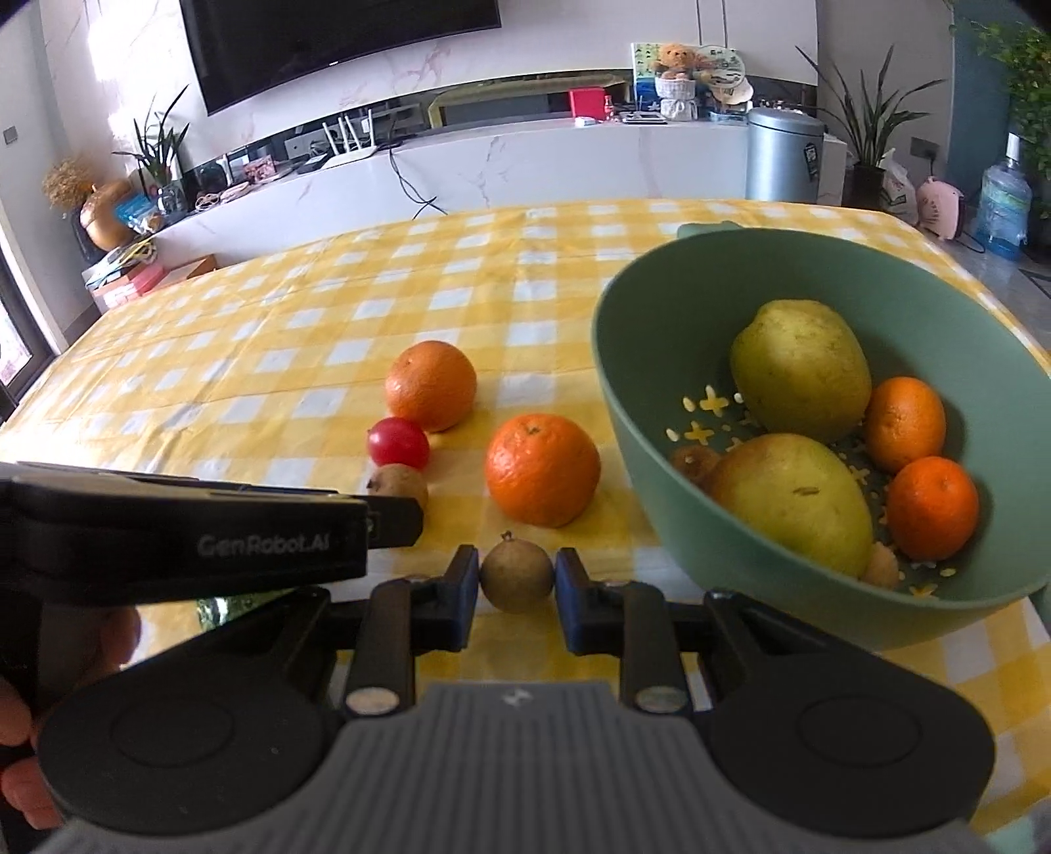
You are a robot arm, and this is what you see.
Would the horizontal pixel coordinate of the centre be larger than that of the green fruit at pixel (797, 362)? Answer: No.
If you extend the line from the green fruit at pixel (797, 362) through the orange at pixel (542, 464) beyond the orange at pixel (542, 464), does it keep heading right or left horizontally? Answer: Left.
